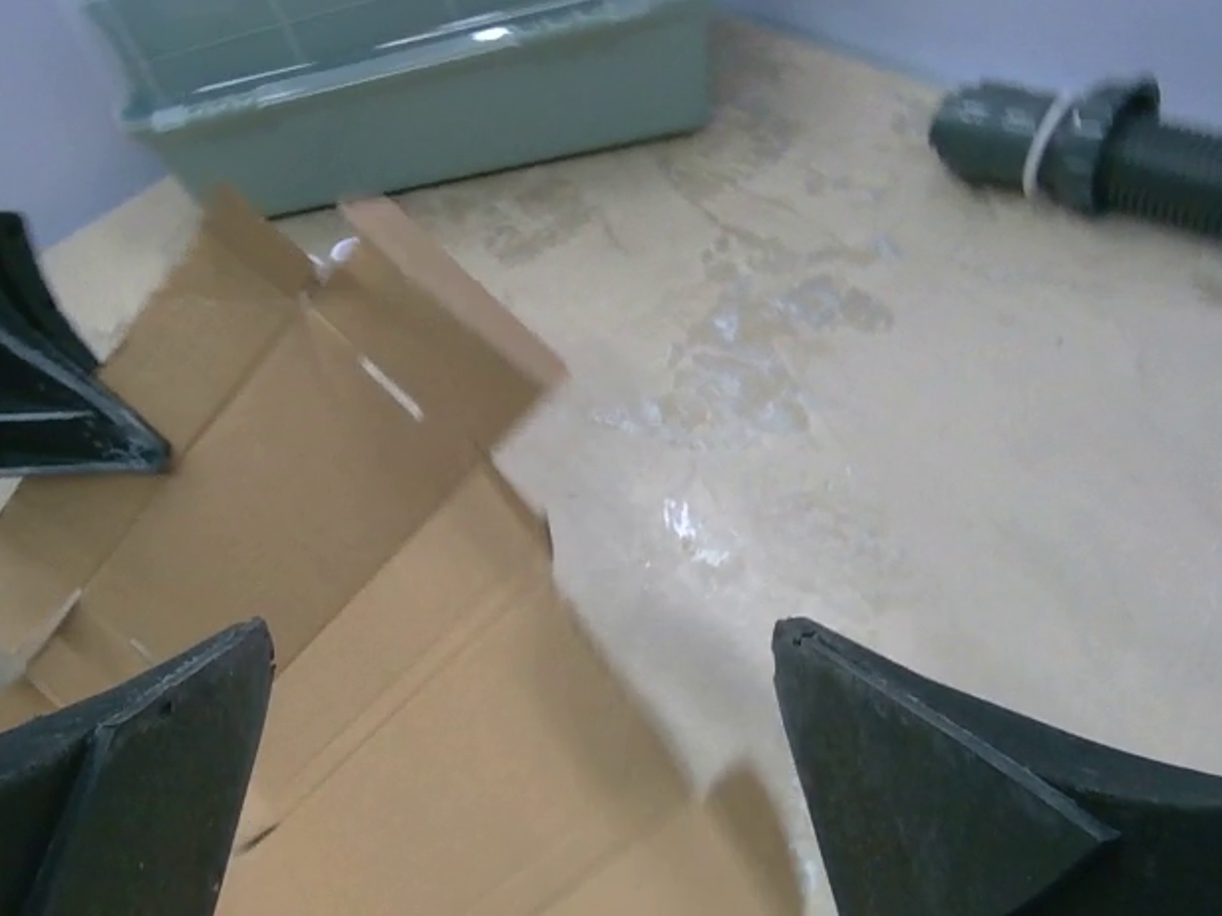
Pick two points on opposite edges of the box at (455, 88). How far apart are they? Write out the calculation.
Real span ≈ 41.1 cm
Edges: (116, 88), (710, 88)
Span in pixels = 710 - 116 = 594 px
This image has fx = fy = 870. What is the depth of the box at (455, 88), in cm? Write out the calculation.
Depth = focal length * real span / span in pixels = 870 * 41.1 / 594 = 60.2 cm
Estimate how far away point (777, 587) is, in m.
0.391
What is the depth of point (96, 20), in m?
0.559
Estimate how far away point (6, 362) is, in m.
0.331
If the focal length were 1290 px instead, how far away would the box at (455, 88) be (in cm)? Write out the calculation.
Depth = focal length * real span / span in pixels = 1290 * 41.1 / 594 = 89.3 cm
